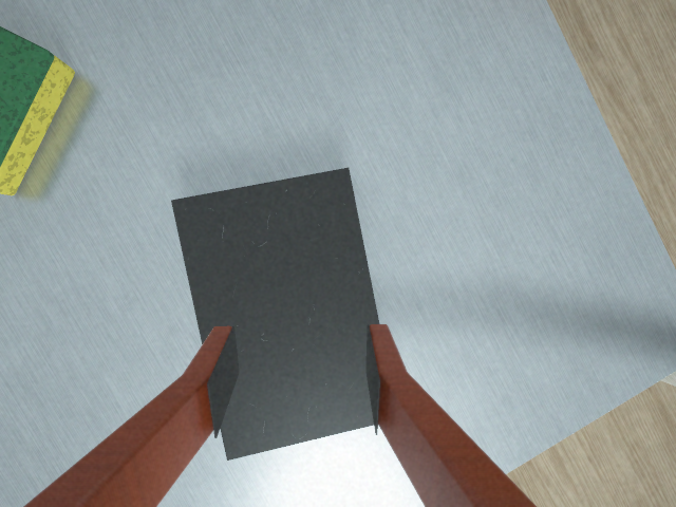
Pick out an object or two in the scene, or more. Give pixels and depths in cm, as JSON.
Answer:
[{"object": "box", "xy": [284, 304], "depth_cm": 22.3}]

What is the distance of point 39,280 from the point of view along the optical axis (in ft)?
0.78

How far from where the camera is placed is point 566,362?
268mm

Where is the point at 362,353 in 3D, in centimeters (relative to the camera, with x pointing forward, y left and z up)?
(22.7, -1.5, -6.1)

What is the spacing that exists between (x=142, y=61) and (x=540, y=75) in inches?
10.60

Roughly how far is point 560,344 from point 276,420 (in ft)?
0.67

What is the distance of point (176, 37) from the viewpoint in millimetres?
240

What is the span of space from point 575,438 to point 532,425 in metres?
0.92

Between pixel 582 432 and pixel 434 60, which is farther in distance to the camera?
pixel 582 432

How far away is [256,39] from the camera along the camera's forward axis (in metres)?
0.24

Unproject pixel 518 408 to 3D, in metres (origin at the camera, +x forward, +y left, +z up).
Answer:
(0.266, -0.129, -0.110)

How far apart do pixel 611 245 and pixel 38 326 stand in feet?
1.29

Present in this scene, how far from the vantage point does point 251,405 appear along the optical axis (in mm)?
222

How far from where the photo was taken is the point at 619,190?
10.58 inches

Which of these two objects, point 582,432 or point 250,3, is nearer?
point 250,3

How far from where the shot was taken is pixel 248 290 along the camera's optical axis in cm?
22.1

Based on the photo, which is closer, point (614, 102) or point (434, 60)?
point (434, 60)

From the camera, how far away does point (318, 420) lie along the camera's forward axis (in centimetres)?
22.6
